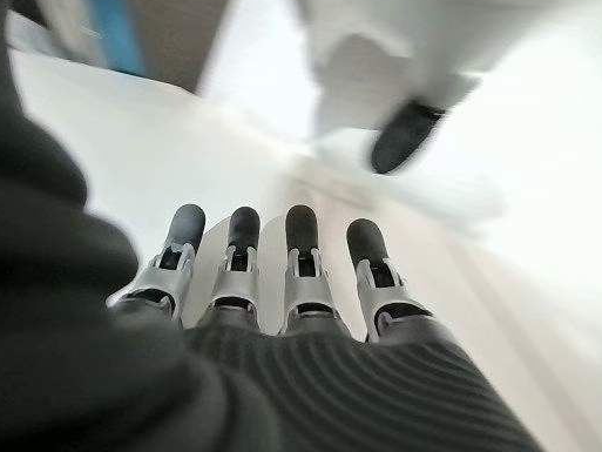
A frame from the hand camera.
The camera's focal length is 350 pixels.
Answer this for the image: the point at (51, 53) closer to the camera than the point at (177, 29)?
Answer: yes
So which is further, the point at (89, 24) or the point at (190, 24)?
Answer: point at (190, 24)
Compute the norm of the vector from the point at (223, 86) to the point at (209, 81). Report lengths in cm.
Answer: 2.4
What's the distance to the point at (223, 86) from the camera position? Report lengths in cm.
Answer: 52.4
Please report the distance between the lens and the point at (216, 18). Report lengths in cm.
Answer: 51.5
